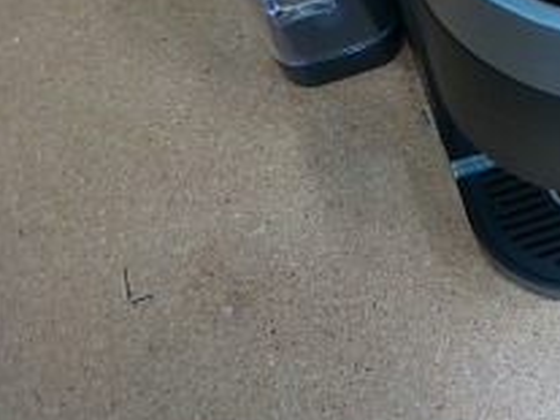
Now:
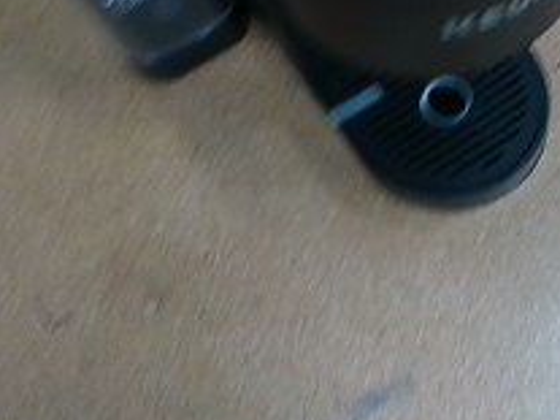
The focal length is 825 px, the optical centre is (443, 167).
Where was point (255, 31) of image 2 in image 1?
[403, 59]
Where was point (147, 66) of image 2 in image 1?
[291, 70]
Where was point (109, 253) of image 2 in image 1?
[207, 242]
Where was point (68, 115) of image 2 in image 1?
[206, 96]
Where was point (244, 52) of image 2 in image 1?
[387, 77]
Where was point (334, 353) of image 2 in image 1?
[391, 409]
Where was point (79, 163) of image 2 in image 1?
[203, 146]
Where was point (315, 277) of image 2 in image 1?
[393, 325]
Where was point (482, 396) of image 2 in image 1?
out of view
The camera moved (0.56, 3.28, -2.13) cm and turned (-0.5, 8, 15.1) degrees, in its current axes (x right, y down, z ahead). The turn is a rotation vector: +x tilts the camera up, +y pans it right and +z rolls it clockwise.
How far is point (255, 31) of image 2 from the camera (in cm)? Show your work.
Same point in image 1: (403, 59)
Lens distortion: small
Corrected for the turn = (403, 59) rotated by (0.5, -8, -15.1) degrees = (259, 79)
Shift in y = 79 − 31 = 48 px
Pixels from centre = 79 − 167 = -88 px
Depth = (focal length × move down − pixels from centre × move ahead) / shift = (825 × 3.28 − (-88) × (-2.13)) / 48 = (2706 − 187.44) / 48 = 2518.56 / 48 = 52.5 cm
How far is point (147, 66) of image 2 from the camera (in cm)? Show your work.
Same point in image 1: (291, 70)
Lens distortion: small
Corrected for the turn = (291, 70) rotated by (0.5, -8, -15.1) degrees = (147, 119)
Shift in y = 119 − 66 = 53 px
Pixels from centre = 119 − 167 = -48 px
Depth = (focal length × move down − pixels from centre × move ahead) / shift = (825 × 3.28 − (-48) × (-2.13)) / 53 = (2706 − 102.24) / 53 = 2603.76 / 53 = 49.1 cm
